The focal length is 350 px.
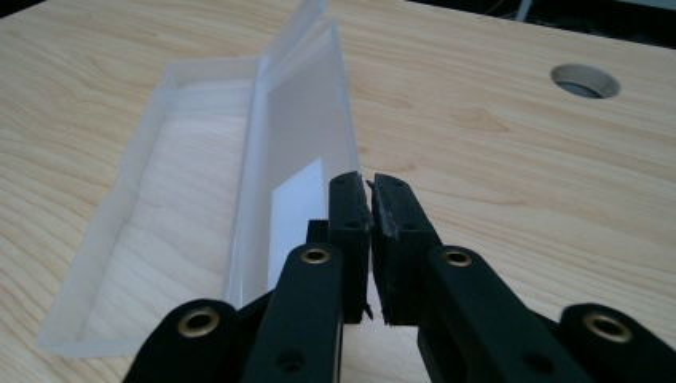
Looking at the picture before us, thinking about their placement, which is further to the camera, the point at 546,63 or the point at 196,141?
the point at 546,63

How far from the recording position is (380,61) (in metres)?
0.297

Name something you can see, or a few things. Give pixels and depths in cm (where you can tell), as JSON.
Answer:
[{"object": "white label", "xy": [297, 198]}, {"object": "box", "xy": [198, 184], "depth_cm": 21.0}]

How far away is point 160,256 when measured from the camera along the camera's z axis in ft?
0.586

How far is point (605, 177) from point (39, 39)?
1.607 ft

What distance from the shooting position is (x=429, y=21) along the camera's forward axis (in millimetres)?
343

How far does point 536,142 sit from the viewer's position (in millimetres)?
229

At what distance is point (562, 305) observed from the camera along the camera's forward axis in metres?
0.158

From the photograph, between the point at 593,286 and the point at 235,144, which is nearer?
the point at 593,286

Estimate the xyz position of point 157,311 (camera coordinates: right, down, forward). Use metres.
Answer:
(-0.083, 0.056, 0.159)

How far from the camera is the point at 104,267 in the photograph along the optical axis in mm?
175

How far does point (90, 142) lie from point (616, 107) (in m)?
0.375

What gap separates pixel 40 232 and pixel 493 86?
314mm

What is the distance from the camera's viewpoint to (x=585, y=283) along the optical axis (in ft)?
0.541

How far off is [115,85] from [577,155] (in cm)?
34.6

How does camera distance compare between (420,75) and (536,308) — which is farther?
(420,75)

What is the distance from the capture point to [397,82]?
0.275 m

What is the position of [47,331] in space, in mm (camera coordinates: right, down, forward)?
(-130, 63, 154)
